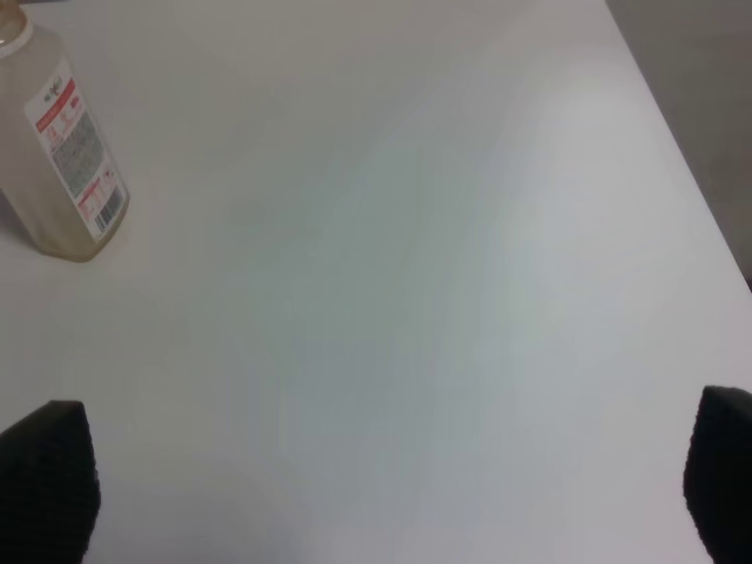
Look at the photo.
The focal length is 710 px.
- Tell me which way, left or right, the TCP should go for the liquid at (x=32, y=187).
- Relative to the gripper, the liquid at (x=32, y=187) is on the left.
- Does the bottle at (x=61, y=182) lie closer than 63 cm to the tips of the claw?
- Yep.
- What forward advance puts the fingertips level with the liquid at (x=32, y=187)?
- Moving straight along its axis, the tool tip reaches the level of the liquid at (x=32, y=187) after 27.3 cm.
